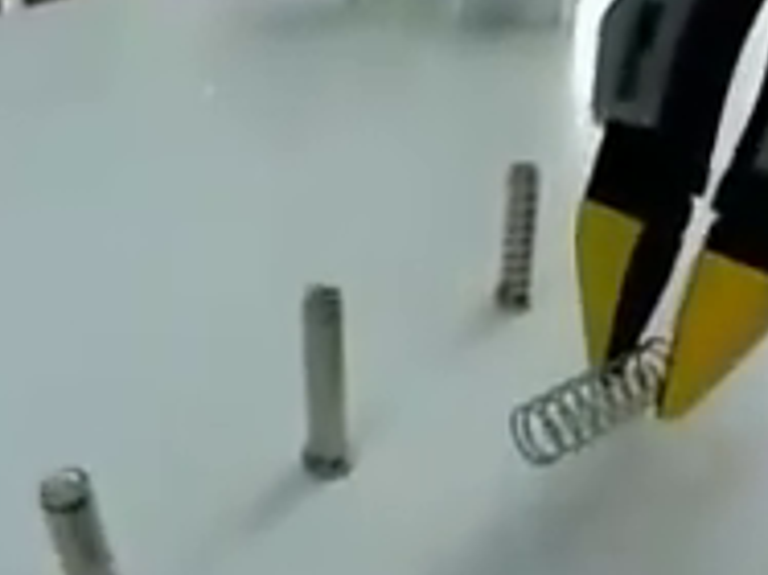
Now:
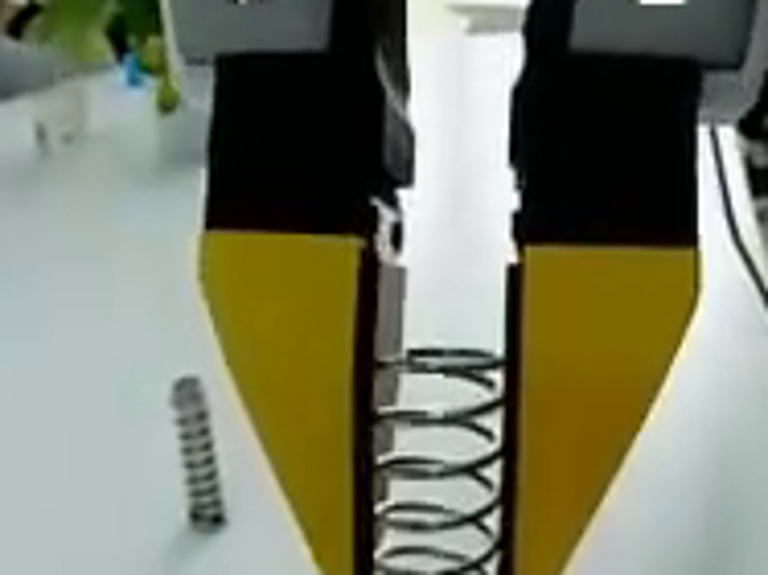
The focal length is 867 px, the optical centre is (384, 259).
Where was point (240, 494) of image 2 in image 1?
[546, 290]
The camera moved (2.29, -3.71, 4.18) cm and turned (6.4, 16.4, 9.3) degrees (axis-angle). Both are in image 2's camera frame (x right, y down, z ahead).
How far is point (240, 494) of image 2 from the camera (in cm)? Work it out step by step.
Match in image 1: (546, 290)
Lens distortion: too large to triangulate
Depth by eye ≈ 32.3 cm
